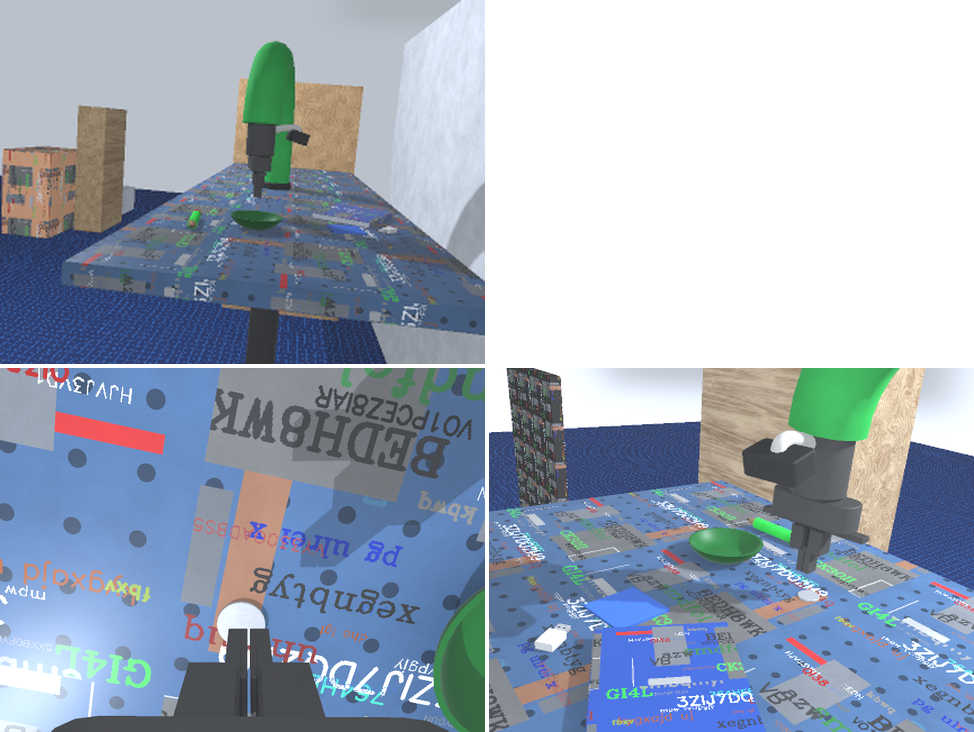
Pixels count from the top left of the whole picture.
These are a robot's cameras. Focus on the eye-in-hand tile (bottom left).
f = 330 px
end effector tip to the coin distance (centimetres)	3.2
